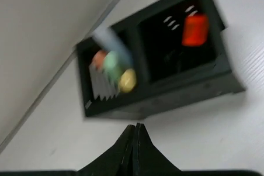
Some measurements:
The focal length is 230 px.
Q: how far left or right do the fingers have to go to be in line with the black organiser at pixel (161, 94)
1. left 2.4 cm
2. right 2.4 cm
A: 2
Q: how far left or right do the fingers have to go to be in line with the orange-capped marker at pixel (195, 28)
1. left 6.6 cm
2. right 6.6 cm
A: 2
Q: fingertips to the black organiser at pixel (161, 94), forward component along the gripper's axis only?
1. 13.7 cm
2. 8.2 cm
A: 2
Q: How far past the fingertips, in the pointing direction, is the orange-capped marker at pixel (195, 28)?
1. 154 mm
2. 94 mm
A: 1
